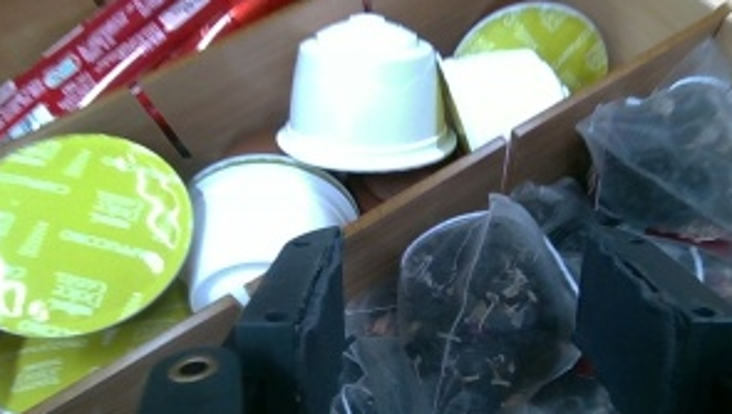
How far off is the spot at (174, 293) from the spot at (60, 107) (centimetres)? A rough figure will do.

7 centimetres or so.

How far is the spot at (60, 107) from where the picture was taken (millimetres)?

Looks like 171 millimetres.

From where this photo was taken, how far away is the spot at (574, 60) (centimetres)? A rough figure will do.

The depth is 16 centimetres.

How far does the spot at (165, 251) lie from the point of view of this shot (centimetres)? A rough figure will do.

It's about 13 centimetres away.

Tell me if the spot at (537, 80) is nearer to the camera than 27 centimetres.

yes

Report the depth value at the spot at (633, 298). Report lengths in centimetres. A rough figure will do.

Estimated at 7 centimetres.

